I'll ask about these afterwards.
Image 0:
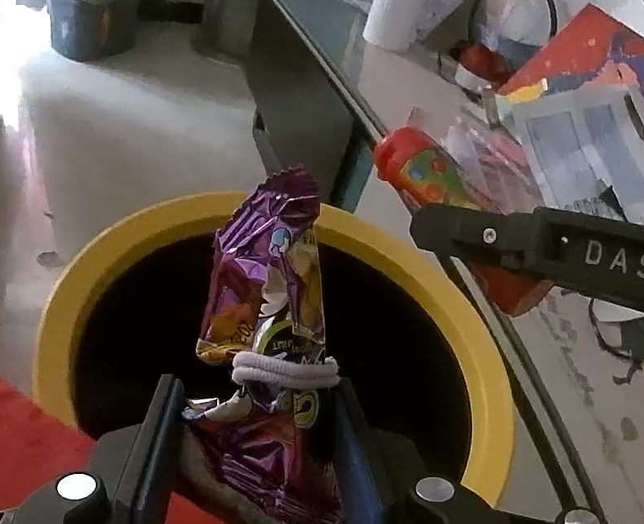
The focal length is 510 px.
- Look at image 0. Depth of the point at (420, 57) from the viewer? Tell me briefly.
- About 95.6 centimeters from the camera.
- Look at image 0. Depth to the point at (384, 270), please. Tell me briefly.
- Estimated at 35.8 centimeters.
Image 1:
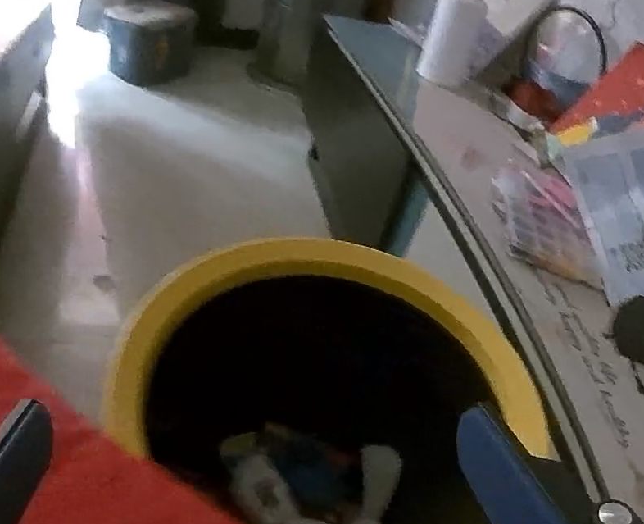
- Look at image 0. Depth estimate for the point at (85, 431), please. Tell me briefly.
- About 21.5 centimeters.
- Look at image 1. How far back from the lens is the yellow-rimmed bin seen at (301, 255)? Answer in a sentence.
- That's 36.5 centimeters.
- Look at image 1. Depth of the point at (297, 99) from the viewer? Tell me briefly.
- Around 176.2 centimeters.
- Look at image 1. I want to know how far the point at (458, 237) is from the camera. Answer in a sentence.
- It's 65.4 centimeters away.
